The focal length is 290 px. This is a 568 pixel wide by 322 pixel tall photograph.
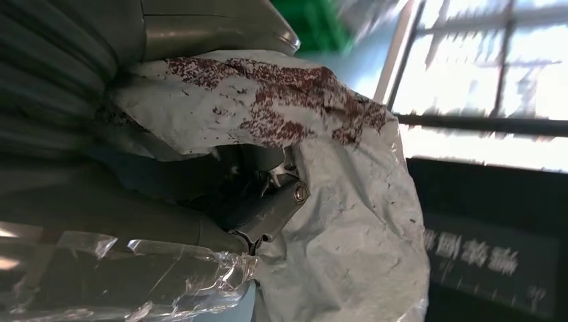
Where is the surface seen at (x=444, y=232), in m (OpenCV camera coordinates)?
(0.114, 0.048, 0.202)

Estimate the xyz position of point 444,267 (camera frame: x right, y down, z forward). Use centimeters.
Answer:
(10.9, 6.9, 19.4)

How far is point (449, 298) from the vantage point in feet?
0.610

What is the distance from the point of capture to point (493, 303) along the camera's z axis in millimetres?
175

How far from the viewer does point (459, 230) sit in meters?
0.199

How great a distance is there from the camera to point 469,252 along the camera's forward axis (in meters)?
0.191

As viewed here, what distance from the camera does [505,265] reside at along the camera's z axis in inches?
7.10

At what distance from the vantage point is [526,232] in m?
0.182

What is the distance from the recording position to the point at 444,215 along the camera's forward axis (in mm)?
207

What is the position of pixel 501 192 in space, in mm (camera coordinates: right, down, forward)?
(151, 19, 197)

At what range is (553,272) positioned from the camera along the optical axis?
16.9cm

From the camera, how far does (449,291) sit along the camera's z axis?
187 mm
